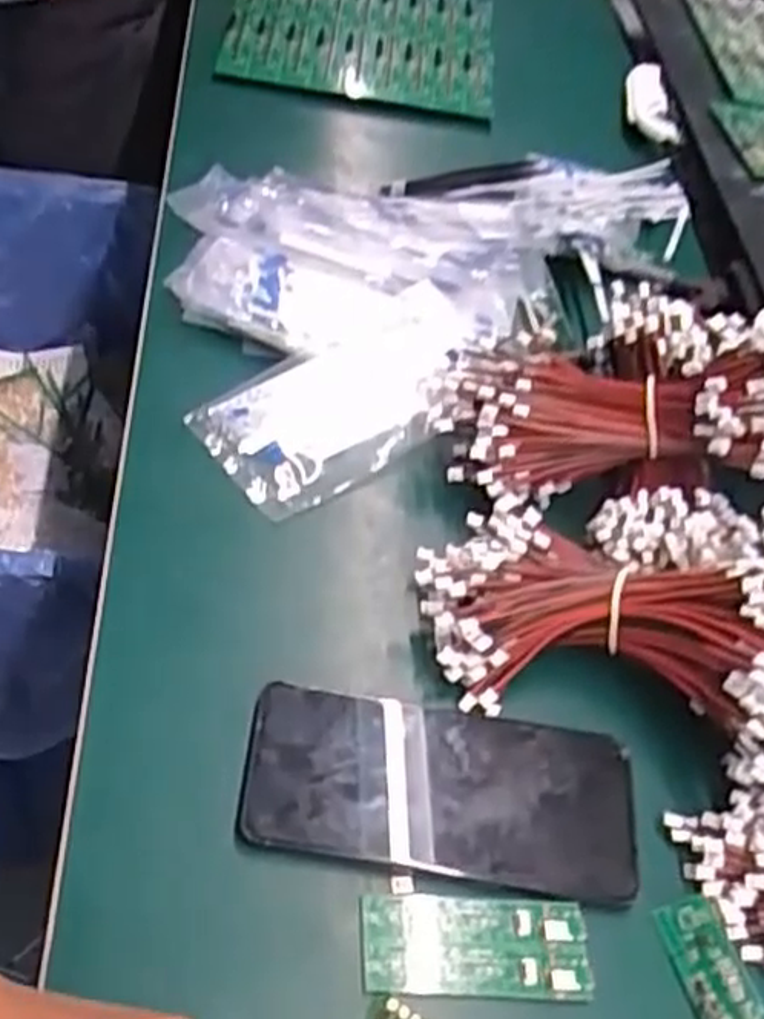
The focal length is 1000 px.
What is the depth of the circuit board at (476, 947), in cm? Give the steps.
Opposite edges: (360, 942), (588, 951)
Physical span across the line of sight ≈ 8.5 cm
Apparent span = sqrt((588 - 360)^2 + (951 - 942)^2) = 228 px
Depth = focal length * physical span / apparent span = 1000 * 8.5 / 228 = 37.3 cm
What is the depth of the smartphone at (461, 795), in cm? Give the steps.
Opposite edges: (243, 767), (636, 836)
Physical span across the line of sight ≈ 16.1 cm
Apparent span = sqrt((636 - 243)^2 + (836 - 767)^2) = 399 px
Depth = focal length * physical span / apparent span = 1000 * 16.1 / 399 = 40.4 cm
